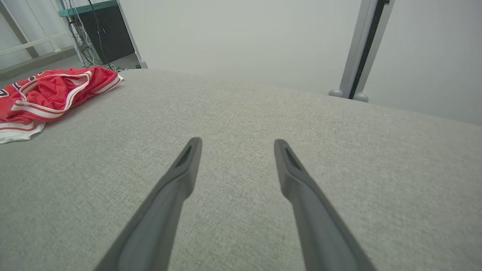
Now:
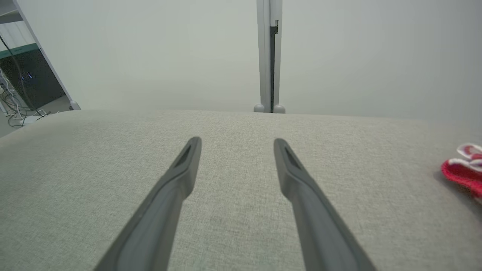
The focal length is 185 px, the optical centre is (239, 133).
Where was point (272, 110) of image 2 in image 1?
[350, 98]
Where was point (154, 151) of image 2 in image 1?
[242, 126]
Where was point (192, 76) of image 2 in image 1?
[266, 48]
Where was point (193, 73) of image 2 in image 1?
[268, 44]
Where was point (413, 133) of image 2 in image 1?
out of view
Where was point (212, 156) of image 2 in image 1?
[314, 146]
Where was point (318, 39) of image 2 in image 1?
[442, 19]
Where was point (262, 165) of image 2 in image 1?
[385, 171]
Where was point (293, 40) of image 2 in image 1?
[407, 16]
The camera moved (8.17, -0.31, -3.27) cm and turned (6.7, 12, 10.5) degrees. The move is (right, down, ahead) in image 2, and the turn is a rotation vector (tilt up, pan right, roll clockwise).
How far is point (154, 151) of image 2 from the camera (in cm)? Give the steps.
Same point in image 1: (242, 126)
Lens distortion: small
Without the rotation = (242, 126) rotated by (-6.7, -12, -10.5) degrees = (204, 151)
Disparity in x = 204 - 154 = 50 px
Pixels from centre = 204 - 239 = -35 px
Depth = (focal length * move right - pixels from centre * move ahead) / disparity = (185 * 8.17 - (-35) * (-3.27)) / 50 = (1511.45 - 114.45) / 50 = 1397 / 50 = 27.9 cm
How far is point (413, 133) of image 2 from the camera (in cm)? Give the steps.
Same point in image 1: out of view, so can't triangulate
Estimated depth ~ 27.1 cm
